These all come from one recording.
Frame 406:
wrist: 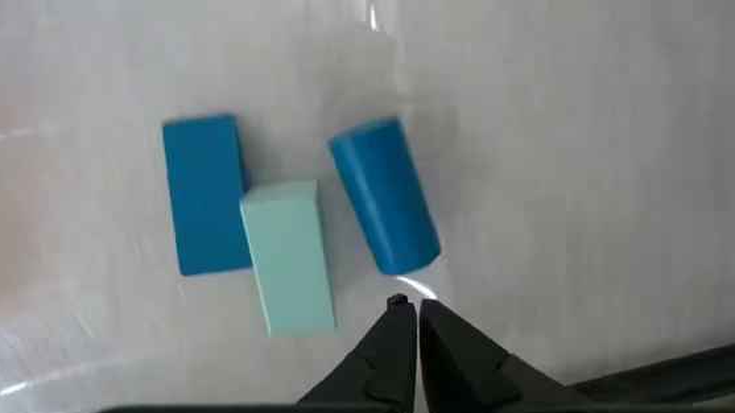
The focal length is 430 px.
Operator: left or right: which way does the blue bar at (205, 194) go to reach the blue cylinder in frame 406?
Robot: Right
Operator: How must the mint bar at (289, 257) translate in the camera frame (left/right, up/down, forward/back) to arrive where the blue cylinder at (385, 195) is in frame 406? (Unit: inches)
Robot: 1.5 inches to the right, 0.9 inches up, 0.1 inches back
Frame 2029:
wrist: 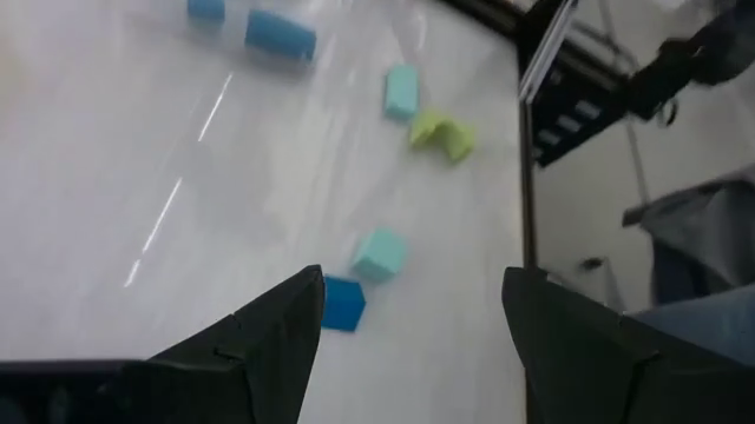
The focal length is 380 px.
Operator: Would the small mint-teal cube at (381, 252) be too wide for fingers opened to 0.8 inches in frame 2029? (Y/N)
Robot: Y
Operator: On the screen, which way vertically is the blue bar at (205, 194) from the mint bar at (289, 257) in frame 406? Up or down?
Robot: Up
